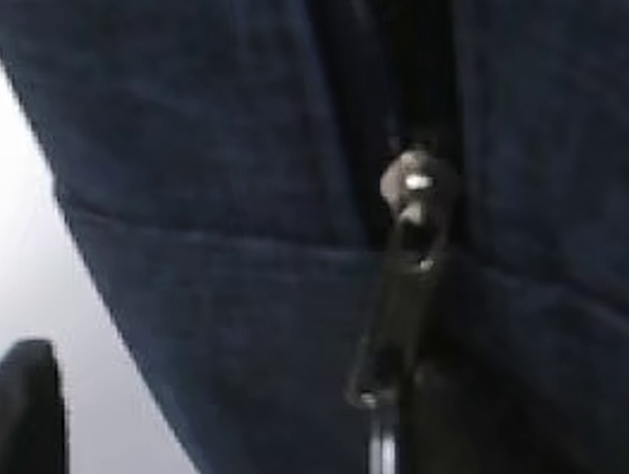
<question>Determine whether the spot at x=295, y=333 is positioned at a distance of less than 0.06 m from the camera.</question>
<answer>No</answer>
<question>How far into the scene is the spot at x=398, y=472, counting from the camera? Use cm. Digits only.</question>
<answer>11.8</answer>
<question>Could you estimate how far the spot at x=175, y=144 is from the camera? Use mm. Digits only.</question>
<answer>126</answer>
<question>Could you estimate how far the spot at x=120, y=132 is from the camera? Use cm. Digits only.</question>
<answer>12.8</answer>
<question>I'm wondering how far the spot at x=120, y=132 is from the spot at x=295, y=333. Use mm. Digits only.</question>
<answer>31</answer>
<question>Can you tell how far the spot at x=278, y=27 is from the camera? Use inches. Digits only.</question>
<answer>4.3</answer>
